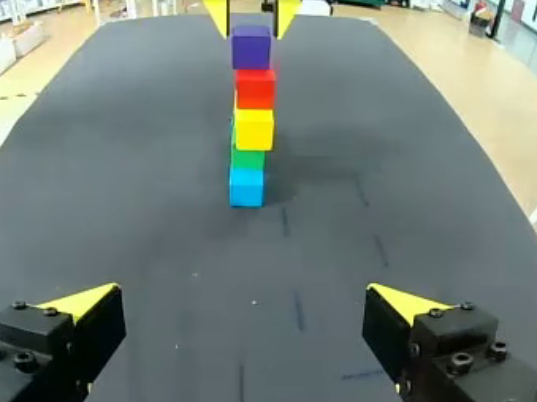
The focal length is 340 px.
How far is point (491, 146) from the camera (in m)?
1.718
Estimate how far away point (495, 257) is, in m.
0.268
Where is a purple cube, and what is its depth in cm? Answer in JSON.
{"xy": [251, 40], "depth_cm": 24.5}
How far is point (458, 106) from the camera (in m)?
2.021
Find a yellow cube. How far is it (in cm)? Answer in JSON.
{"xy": [254, 124], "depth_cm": 26.6}
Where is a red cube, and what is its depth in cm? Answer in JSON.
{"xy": [254, 84], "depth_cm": 25.9}
